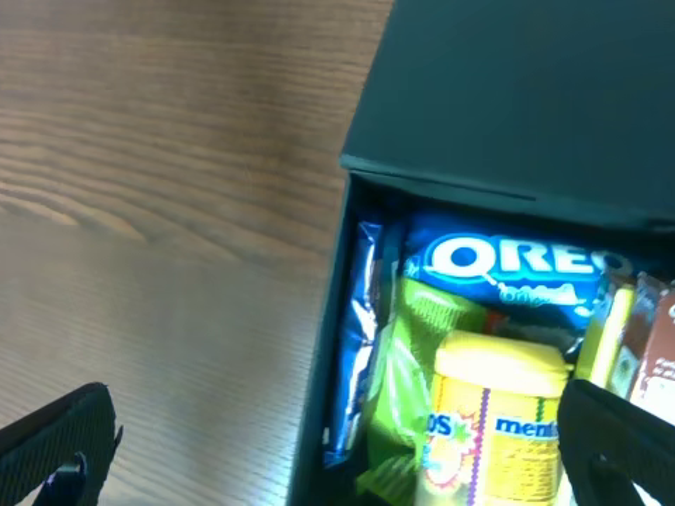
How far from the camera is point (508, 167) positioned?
0.18m

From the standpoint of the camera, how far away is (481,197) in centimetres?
19.8

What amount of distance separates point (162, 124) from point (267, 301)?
0.474 feet

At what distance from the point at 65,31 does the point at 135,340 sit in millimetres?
238

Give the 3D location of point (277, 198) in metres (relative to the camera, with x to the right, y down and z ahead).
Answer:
(-0.038, -0.035, 0.292)

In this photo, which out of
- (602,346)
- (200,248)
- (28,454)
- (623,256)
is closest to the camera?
(28,454)

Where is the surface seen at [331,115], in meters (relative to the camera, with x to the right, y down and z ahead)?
(-0.004, -0.085, 0.281)

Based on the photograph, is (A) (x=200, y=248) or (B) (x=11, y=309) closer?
(A) (x=200, y=248)

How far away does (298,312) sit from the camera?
29.0cm

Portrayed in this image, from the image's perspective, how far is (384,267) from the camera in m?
0.22

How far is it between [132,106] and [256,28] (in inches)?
4.15

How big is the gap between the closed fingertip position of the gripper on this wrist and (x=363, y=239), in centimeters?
11.9

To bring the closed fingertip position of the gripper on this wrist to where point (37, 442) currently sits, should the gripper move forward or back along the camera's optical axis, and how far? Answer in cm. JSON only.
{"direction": "back", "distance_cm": 2.3}

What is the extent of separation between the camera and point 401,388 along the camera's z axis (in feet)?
0.78

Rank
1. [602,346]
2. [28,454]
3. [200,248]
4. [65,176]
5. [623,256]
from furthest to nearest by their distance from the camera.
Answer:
[65,176] > [200,248] > [623,256] > [602,346] > [28,454]

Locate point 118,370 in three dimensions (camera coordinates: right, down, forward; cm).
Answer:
(-16.0, 8.6, 32.9)

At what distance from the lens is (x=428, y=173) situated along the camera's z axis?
187 mm

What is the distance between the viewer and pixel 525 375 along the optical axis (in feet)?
0.60

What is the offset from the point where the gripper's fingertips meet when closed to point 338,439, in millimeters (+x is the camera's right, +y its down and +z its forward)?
(2, 62, 140)

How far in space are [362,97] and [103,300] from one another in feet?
0.80

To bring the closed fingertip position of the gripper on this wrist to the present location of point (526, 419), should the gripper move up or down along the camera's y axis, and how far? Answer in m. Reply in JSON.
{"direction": "down", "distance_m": 0.031}

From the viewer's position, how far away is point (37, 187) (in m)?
0.35

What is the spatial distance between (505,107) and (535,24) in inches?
2.05

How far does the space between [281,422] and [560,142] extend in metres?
0.23

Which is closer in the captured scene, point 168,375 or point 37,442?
point 37,442

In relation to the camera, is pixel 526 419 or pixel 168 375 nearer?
pixel 526 419

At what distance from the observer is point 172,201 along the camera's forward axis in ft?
1.03
